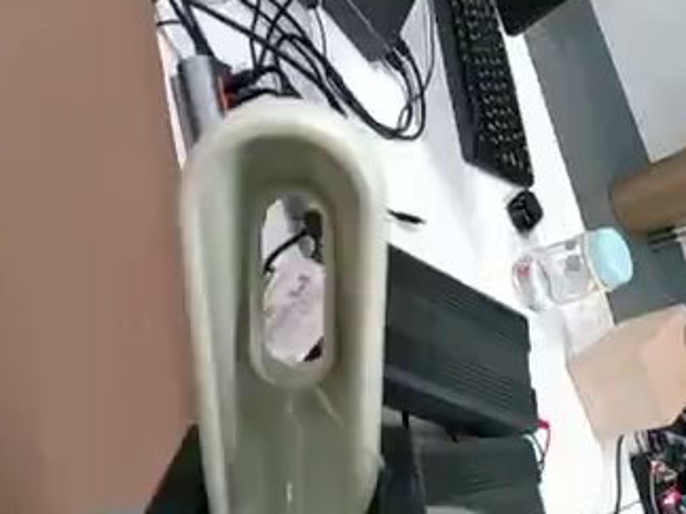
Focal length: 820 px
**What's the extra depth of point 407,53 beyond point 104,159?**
339mm

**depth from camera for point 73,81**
552mm

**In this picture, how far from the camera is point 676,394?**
919mm

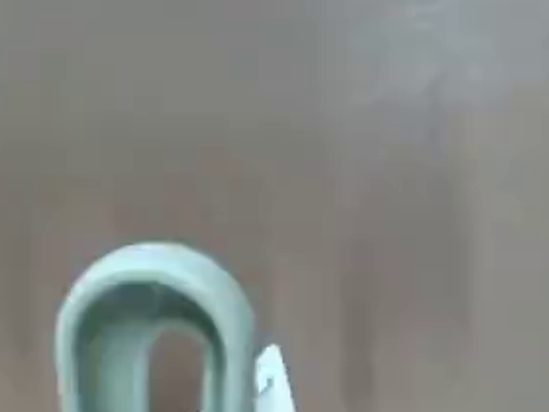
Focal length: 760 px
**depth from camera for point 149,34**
214mm

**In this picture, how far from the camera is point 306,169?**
207mm

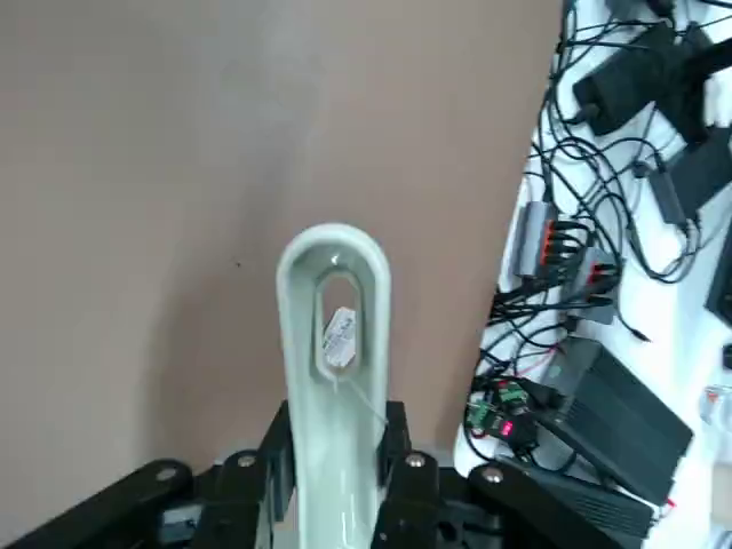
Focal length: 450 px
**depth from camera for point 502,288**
540mm

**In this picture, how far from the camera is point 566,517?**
88mm

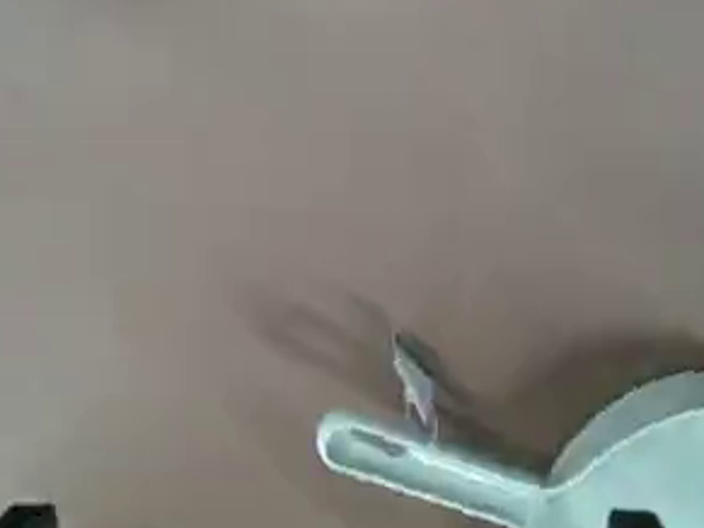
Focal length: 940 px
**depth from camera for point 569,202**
492mm

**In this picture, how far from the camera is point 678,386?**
516mm

